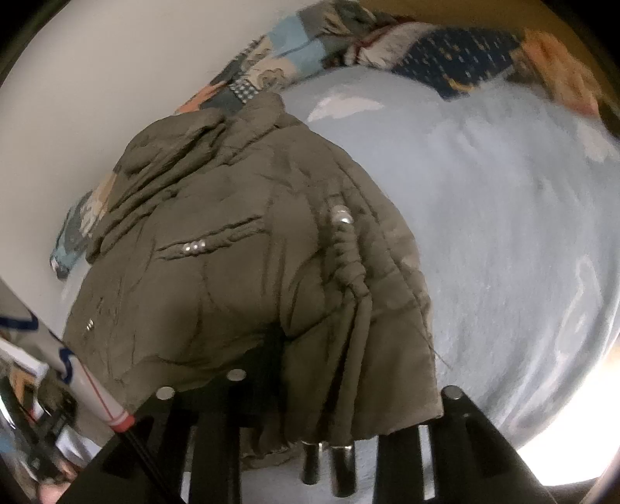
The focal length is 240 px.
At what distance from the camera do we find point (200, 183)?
26.2cm

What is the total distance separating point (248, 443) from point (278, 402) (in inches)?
1.23

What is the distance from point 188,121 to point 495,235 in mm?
452

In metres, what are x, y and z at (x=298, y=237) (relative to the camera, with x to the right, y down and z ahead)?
(-0.004, -0.017, 0.136)

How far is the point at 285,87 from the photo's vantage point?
0.576 meters

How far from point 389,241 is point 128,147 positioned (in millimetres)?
535

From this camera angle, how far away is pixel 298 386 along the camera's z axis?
0.094 meters

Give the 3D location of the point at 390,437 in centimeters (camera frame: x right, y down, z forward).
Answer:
(2.5, 5.0, 5.3)

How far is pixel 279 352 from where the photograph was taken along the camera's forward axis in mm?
106

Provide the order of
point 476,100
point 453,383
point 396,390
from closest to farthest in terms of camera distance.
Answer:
point 396,390, point 453,383, point 476,100

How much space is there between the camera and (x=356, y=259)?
0.113 meters

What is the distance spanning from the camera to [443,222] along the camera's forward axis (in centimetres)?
13.9

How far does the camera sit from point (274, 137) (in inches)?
9.84

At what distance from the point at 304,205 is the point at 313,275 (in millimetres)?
52

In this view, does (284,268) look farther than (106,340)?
No

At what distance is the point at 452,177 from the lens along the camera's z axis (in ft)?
0.507

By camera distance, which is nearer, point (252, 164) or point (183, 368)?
point (183, 368)

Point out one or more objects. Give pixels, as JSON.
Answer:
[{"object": "metal-tipped drawcords", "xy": [343, 470]}]
